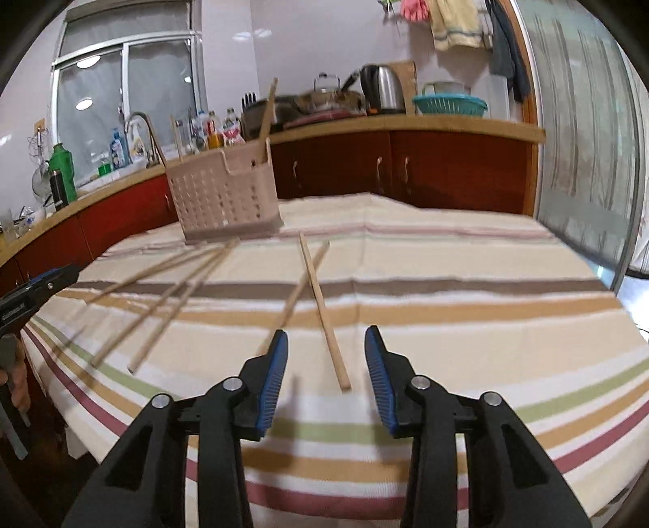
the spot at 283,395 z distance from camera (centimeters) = 13.6
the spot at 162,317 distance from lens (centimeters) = 21.6
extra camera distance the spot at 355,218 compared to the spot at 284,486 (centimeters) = 29.2
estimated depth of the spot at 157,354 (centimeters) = 17.0
